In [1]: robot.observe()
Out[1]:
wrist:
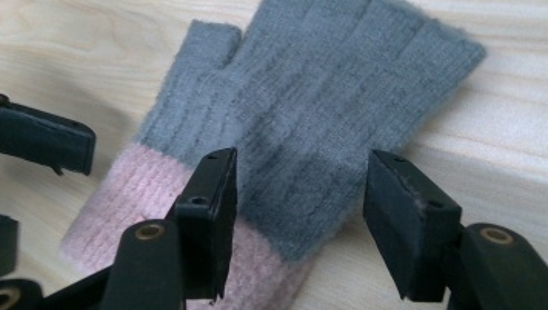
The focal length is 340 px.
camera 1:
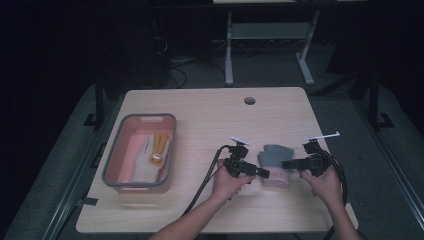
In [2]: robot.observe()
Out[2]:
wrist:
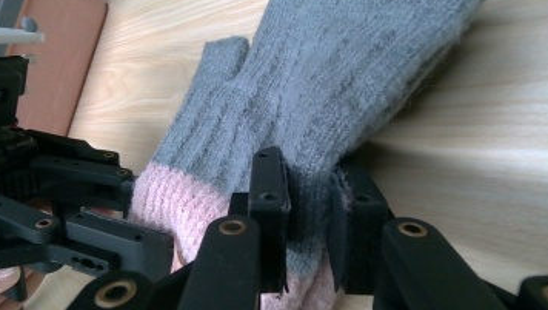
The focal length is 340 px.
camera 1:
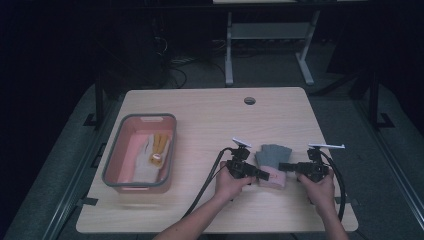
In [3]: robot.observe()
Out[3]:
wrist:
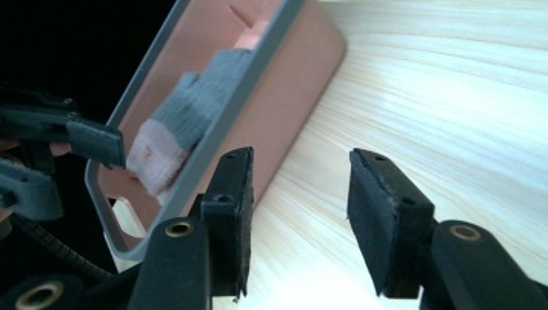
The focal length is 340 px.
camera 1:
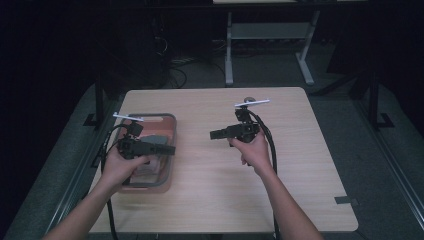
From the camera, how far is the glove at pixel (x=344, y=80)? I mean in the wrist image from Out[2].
0.093 meters
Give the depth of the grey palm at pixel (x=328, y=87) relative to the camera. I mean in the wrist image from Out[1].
0.137 meters
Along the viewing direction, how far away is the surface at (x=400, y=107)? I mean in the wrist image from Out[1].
0.126 meters
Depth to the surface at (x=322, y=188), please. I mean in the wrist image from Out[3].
0.267 meters
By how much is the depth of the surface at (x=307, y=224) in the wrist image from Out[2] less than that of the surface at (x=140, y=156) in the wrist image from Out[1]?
0.052 meters
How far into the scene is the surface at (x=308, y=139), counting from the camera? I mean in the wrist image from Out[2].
0.094 meters
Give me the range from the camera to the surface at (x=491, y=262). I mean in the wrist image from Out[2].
0.092 meters
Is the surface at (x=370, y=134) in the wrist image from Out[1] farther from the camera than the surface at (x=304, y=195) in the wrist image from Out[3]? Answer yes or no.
no
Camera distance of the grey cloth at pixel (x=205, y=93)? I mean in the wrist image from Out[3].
0.300 meters
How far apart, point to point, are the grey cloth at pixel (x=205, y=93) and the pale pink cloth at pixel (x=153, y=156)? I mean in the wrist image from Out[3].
0.072 meters
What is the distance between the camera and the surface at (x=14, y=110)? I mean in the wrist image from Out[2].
0.172 meters
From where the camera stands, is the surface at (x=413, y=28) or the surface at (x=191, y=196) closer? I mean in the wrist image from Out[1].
the surface at (x=191, y=196)
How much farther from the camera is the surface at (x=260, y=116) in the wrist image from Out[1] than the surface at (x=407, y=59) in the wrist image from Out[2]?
0.058 meters
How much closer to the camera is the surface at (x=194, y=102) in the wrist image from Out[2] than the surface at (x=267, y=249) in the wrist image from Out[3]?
0.144 meters
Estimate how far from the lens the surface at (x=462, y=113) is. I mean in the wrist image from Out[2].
0.104 meters
